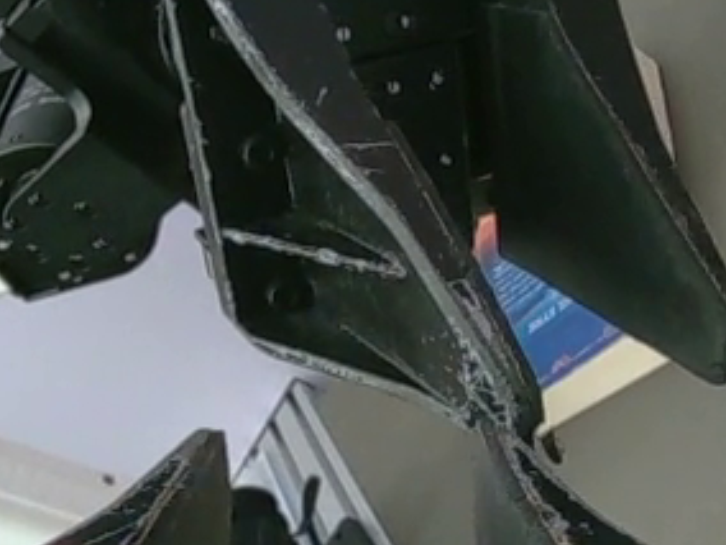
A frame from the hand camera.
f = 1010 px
Let me know the depth of pixel (573, 438).
=> 0.525 meters
Let me know the depth of pixel (19, 433).
=> 0.820 meters
Let me know the depth of pixel (169, 484).
=> 0.116 meters
Let me know the depth of pixel (364, 216).
=> 0.175 meters
Let me know the depth of pixel (90, 126).
=> 0.282 meters
Let me know the depth of pixel (453, 372).
=> 0.163 meters
